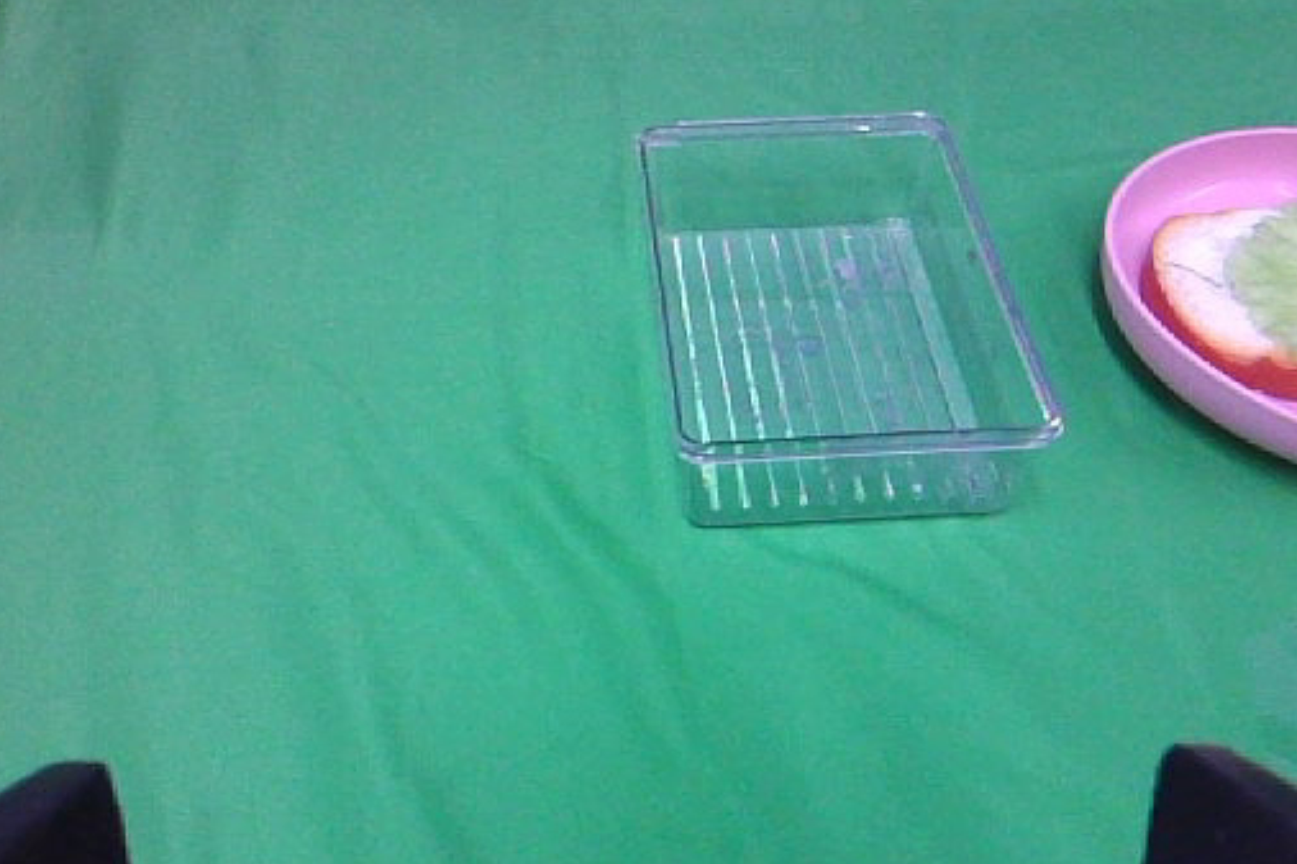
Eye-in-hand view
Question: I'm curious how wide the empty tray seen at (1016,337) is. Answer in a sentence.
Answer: The physical width of the empty tray seen at (1016,337) comes out to 14 cm.

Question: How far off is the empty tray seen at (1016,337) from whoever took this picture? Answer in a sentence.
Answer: The empty tray seen at (1016,337) appears at a camera distance of 46 cm.

